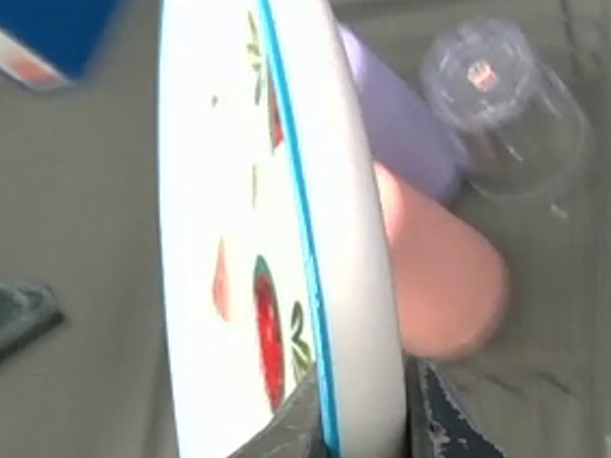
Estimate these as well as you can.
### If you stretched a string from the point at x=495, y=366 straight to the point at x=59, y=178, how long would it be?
43.7cm

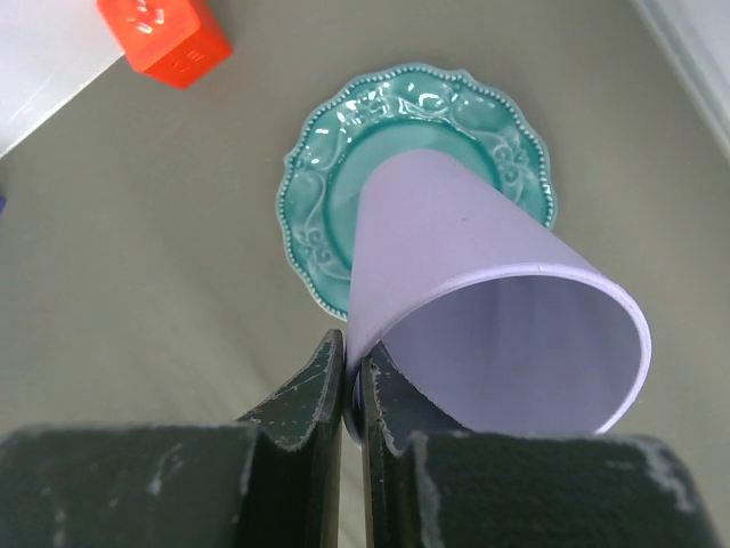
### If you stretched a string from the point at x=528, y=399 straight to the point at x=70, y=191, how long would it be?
42.6cm

